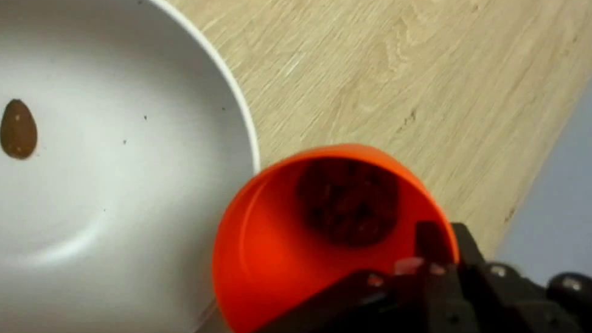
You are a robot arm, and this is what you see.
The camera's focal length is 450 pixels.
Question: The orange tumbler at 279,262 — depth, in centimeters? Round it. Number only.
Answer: 20

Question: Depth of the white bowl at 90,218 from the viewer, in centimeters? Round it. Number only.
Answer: 21

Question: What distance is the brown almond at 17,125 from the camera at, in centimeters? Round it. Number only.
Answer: 19

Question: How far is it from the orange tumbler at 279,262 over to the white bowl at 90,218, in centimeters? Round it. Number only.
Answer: 10

